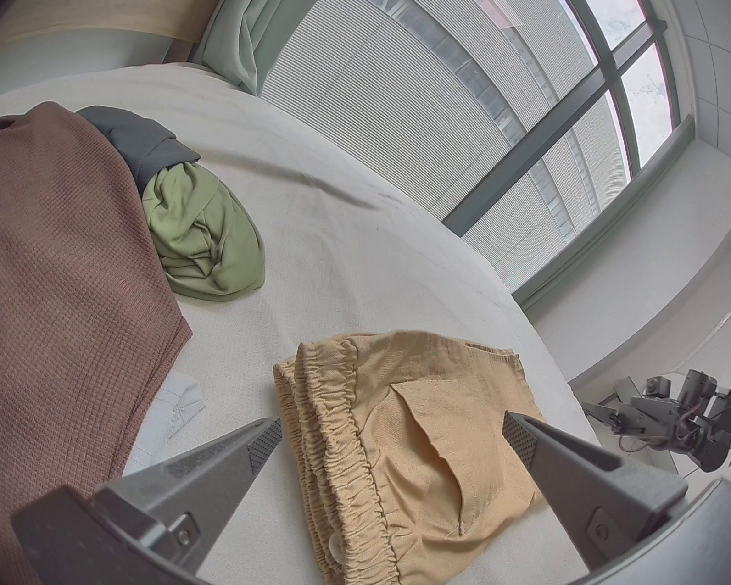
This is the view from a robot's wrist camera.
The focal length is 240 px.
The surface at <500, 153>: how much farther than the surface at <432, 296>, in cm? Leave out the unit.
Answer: 73.0
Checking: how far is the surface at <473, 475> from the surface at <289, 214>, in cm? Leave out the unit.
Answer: 34.7
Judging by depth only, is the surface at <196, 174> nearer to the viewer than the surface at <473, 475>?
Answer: Nope.
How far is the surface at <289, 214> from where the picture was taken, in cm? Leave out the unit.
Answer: 30.9
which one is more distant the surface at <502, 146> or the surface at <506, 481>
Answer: surface at <502, 146>
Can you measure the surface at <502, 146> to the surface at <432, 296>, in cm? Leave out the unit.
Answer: 130.4
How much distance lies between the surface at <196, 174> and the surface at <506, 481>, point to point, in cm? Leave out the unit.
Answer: 40.4
